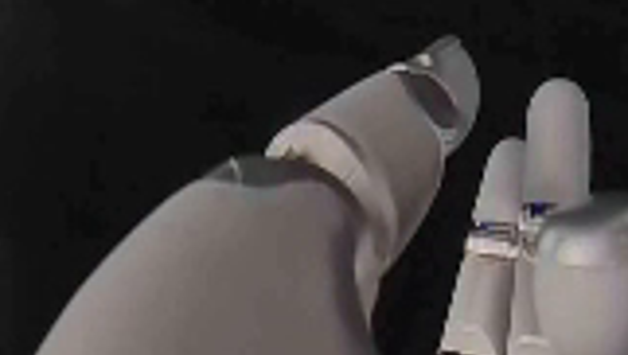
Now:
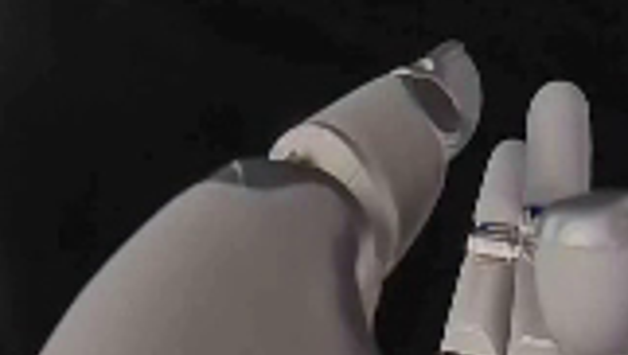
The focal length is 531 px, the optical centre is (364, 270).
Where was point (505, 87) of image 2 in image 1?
[511, 78]
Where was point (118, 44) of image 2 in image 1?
[122, 35]
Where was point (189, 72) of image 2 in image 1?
[192, 61]
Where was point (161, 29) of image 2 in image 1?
[165, 18]
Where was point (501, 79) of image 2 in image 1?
[508, 70]
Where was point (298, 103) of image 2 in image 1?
[300, 96]
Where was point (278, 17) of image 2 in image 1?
[282, 4]
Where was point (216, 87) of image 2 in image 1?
[220, 76]
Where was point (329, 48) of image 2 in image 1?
[334, 35]
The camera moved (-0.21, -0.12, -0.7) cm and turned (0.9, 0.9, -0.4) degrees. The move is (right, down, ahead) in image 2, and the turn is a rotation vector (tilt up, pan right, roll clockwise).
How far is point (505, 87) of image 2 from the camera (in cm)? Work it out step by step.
In image 1: (511, 78)
Lens distortion: too large to triangulate
Depth: about 65.7 cm
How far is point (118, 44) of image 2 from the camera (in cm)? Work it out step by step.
In image 1: (122, 35)
Lens distortion: too large to triangulate
Depth: about 74.9 cm
